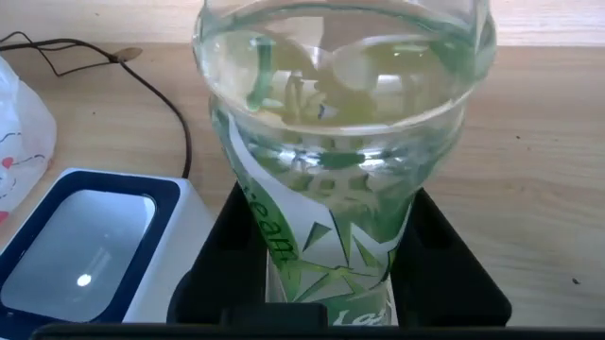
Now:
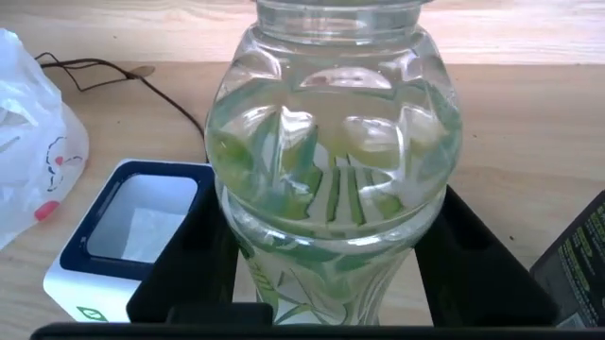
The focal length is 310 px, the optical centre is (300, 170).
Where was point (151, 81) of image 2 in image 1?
[133, 67]
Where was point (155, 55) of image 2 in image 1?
[140, 35]
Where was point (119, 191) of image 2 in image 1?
[56, 211]
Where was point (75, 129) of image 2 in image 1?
[38, 121]
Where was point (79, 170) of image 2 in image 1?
[40, 172]
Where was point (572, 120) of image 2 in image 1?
out of view
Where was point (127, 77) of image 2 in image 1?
[110, 61]
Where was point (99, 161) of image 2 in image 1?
[67, 159]
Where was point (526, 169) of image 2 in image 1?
[587, 183]
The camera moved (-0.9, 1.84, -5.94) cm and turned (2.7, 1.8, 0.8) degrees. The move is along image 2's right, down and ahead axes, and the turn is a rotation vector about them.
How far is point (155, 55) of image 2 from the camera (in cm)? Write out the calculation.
In image 1: (140, 35)
Lens distortion: small
Corrected for the turn = (140, 35) rotated by (-2.7, -1.8, -0.8) degrees = (129, 52)
Parallax in x = 129 − 155 = -26 px
Pixels from centre = 129 − 300 = -171 px
Depth = (focal length × move right − pixels from centre × move ahead) ÷ parallax = (310 × (-0.9) − (-171) × (-5.94)) ÷ (-26) = (-279 − 1015.74) ÷ (-26) = -1294.74 ÷ (-26) = 49.8 cm
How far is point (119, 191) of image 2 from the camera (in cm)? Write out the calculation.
In image 1: (56, 211)
Lens distortion: small
Corrected for the turn = (56, 211) rotated by (-2.7, -1.8, -0.8) degrees = (39, 231)
Parallax in x = 39 − 119 = -80 px
Pixels from centre = 39 − 300 = -261 px
Depth = (focal length × move right − pixels from centre × move ahead) ÷ parallax = (310 × (-0.9) − (-261) × (-5.94)) ÷ (-80) = (-279 − 1550.34) ÷ (-80) = -1829.34 ÷ (-80) = 22.9 cm
